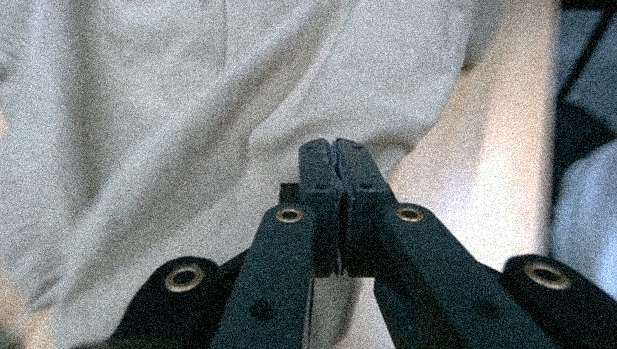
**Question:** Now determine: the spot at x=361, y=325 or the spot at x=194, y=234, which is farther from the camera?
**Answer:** spot at x=194, y=234

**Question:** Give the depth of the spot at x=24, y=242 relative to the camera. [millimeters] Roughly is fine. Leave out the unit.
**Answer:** 191

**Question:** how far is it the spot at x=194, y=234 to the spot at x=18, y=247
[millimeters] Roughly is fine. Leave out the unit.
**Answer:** 106

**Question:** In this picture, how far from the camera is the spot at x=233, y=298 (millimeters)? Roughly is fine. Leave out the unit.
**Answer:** 53

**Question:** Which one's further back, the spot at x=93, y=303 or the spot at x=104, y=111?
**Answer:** spot at x=104, y=111

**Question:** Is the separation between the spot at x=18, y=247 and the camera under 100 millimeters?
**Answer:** No

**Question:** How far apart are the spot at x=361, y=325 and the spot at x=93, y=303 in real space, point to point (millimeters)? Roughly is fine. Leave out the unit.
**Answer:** 149

